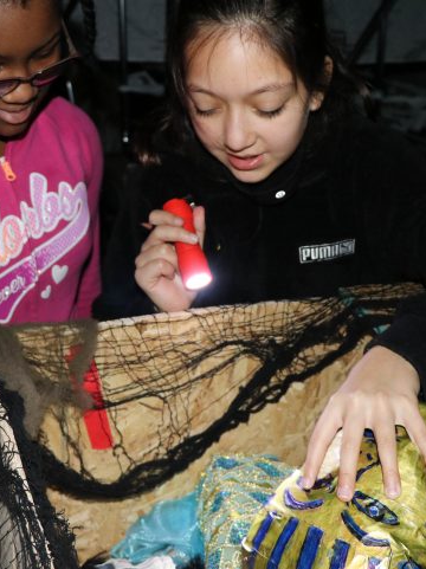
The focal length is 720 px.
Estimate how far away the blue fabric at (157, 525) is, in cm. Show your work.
Endpoints: (110, 552), (204, 551)
Physical size ~ 14.5 cm
Size in pixels = sqrt((204 - 110)**2 + (552 - 551)**2) = 94 px
Depth = focal length * physical size / size in pixels = 720 * 14.5 / 94 = 111.1 cm
